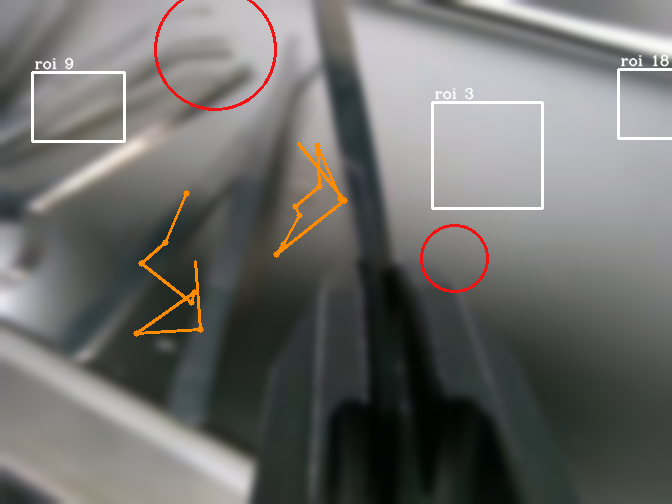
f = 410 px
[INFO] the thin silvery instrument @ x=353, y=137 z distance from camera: 100 mm
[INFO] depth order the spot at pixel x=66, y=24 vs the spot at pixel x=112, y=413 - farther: the spot at pixel x=66, y=24
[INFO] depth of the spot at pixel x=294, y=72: 164 mm
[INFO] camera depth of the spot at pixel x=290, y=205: 140 mm
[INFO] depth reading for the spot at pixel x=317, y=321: 72 mm
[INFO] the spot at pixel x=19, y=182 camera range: 152 mm
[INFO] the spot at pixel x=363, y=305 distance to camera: 76 mm
